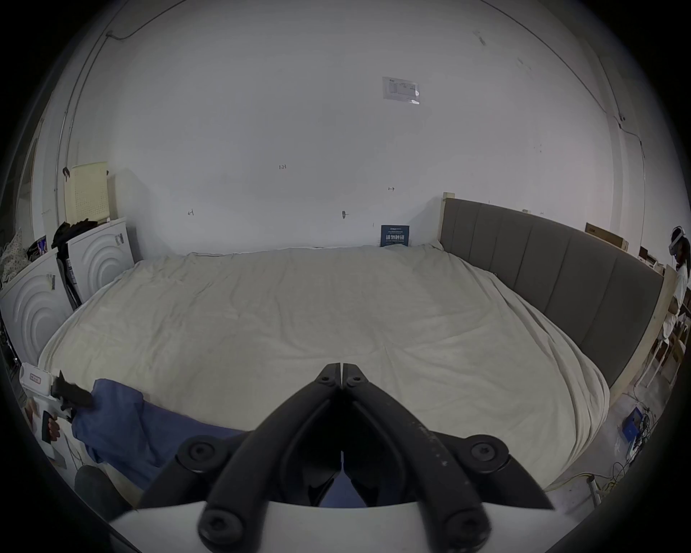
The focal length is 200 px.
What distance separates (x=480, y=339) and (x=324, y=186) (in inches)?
39.99

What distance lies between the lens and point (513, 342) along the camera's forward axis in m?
0.38

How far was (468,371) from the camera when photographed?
337mm

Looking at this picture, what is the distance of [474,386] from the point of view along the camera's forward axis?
303mm

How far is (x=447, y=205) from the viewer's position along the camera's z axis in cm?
100.8

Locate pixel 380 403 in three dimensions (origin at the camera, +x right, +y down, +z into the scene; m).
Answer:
(0.014, 0.049, 0.070)

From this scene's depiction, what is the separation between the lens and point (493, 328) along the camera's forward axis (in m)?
0.43

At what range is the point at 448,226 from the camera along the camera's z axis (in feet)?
3.31

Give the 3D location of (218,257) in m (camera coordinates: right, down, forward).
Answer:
(-0.690, -0.107, 0.973)

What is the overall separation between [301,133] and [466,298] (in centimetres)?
110.5

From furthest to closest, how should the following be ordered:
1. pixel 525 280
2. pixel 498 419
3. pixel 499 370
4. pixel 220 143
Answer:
1. pixel 220 143
2. pixel 525 280
3. pixel 499 370
4. pixel 498 419

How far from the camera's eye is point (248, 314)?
0.51 metres

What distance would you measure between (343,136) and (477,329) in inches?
42.93

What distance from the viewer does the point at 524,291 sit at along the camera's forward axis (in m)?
0.50

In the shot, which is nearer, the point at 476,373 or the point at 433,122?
the point at 476,373

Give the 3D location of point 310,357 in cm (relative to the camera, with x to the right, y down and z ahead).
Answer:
(-7.2, 16.3, 39.0)

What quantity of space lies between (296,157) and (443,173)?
0.87m

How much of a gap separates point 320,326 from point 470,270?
63.6 cm

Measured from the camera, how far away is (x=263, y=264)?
0.87m

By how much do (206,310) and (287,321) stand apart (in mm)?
267

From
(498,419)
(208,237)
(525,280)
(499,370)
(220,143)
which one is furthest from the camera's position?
(208,237)

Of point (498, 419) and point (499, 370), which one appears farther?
point (499, 370)
